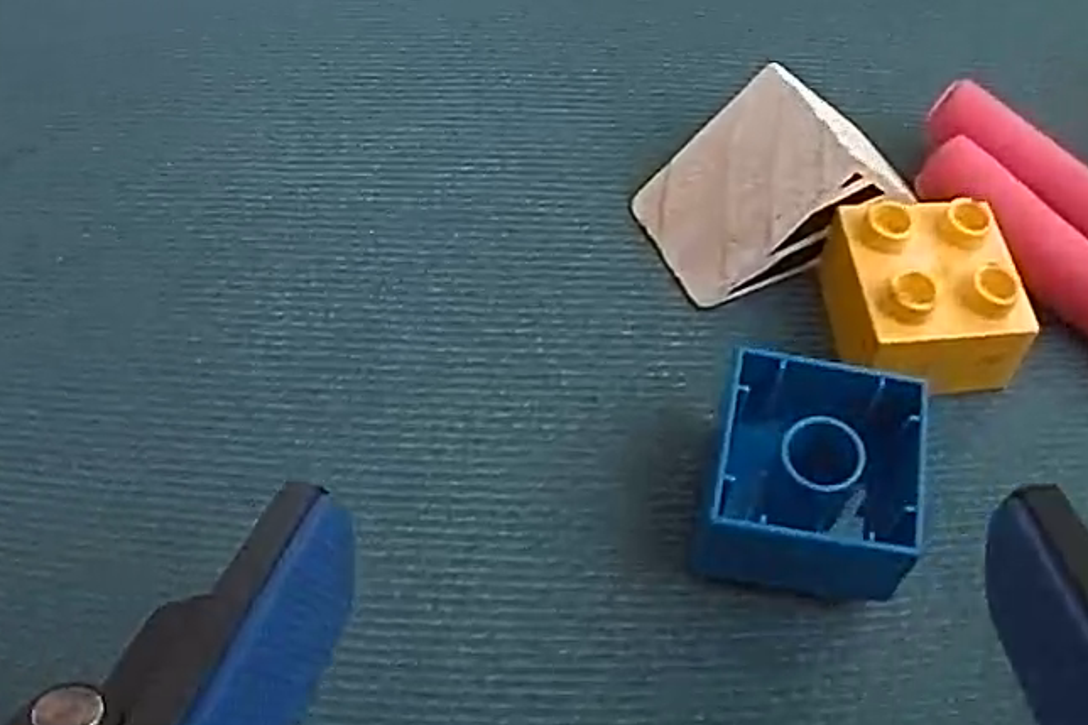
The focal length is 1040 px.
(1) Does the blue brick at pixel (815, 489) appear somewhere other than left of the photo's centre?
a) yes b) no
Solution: a)
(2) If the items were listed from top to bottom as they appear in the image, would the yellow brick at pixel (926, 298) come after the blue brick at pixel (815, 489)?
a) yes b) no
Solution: b)
